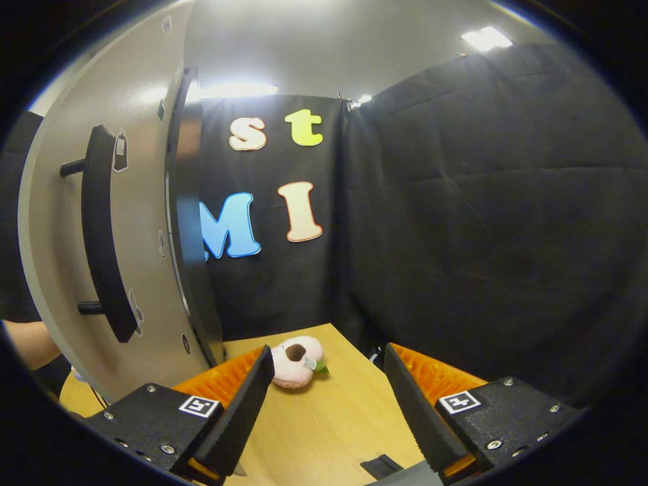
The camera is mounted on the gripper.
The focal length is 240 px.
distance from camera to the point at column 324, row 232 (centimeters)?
100.8 cm
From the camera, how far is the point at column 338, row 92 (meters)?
1.117 m
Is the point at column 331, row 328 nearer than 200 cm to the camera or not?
yes
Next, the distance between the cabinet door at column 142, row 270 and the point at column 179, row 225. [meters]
0.182 m
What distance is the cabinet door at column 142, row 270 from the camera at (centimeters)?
20.9 cm
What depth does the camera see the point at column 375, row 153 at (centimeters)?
92.5 cm
